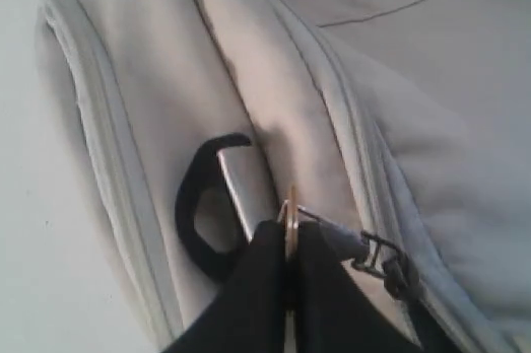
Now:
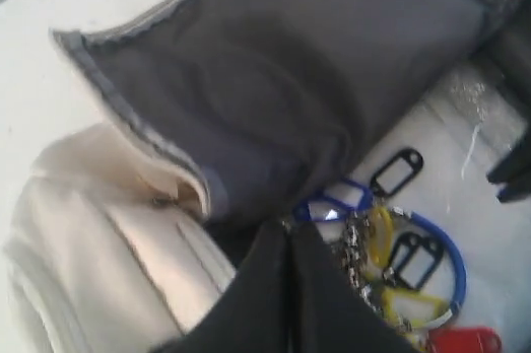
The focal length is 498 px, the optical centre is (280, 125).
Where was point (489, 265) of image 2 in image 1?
out of view
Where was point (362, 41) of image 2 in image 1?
out of view
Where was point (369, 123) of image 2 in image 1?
out of view
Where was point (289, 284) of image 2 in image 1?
on the gripper
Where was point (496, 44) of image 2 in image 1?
out of view
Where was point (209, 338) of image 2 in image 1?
on the gripper
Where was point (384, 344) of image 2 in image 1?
on the gripper
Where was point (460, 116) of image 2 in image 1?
out of view
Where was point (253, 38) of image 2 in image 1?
out of view
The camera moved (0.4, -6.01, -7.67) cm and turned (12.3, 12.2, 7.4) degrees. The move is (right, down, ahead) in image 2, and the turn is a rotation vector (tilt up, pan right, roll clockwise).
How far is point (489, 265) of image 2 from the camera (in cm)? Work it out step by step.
In image 1: out of view, so can't triangulate
Depth by eye ≈ 35.3 cm
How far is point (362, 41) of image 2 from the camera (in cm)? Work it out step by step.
In image 1: out of view, so can't triangulate
Depth by eye ≈ 35.6 cm
